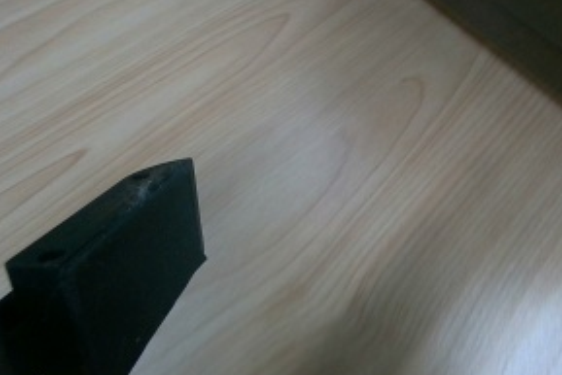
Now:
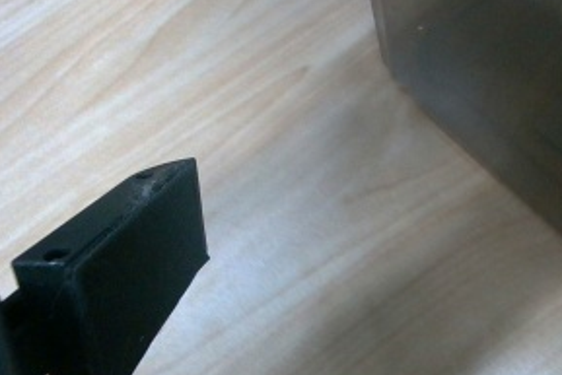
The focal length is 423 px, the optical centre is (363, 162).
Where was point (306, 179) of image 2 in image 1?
hidden
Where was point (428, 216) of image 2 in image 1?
[221, 335]
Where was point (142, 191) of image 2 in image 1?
on the gripper
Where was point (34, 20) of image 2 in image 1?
out of view
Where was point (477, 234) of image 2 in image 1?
[279, 351]
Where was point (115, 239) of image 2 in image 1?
on the gripper
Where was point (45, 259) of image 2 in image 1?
on the gripper
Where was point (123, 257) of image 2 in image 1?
on the gripper
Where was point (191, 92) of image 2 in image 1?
out of view
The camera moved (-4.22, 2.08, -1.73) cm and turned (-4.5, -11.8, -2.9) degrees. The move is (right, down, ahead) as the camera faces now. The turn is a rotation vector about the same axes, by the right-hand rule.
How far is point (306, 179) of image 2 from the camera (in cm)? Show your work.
Match in image 1: hidden, so can't triangulate
Depth ≈ 16.3 cm
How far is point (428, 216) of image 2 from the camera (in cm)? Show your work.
Match in image 1: (221, 335)
Lens distortion: small
With the camera's turn undone = (221, 335) rotated by (4.5, 11.8, 2.9) degrees = (308, 286)
Disparity in x = 308 − 428 = -120 px
Pixels from centre = 308 − 363 = -55 px
Depth = (focal length × move right − pixels from centre × move ahead) ÷ disparity = (423 × (-4.22) − (-55) × (-1.73)) ÷ (-120) = (-1785.06 − 95.15) ÷ (-120) = -1880.21 ÷ (-120) = 15.7 cm
